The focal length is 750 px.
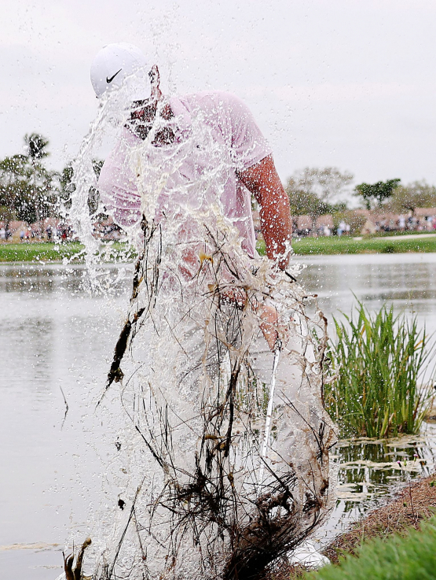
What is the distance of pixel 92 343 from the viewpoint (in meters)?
14.5

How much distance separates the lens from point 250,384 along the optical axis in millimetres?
3045

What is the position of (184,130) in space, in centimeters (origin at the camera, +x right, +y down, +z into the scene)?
(-15, -73, 342)

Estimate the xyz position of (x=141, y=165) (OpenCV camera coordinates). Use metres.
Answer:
(-0.32, -0.51, 3.08)

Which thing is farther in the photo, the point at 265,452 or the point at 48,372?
the point at 48,372

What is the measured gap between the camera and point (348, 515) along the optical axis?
4332 mm

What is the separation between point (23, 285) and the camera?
114 ft

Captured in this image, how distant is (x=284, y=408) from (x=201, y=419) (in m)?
0.41

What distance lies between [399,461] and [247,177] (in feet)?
8.72

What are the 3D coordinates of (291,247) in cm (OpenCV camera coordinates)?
(36, -21, 371)

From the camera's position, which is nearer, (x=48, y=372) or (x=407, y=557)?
(x=407, y=557)

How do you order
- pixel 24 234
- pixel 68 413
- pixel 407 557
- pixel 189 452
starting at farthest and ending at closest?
pixel 24 234, pixel 68 413, pixel 189 452, pixel 407 557

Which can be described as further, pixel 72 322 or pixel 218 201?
pixel 72 322

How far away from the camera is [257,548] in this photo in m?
3.13

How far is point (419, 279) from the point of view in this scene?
3271 centimetres

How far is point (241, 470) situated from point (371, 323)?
3243 mm

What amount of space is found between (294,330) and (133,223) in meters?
0.99

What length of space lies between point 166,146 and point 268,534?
1.76 metres

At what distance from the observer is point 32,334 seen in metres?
15.7

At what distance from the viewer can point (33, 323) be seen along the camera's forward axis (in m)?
18.2

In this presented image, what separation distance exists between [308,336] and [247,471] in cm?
62

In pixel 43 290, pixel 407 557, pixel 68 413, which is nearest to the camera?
pixel 407 557

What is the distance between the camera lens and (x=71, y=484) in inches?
210
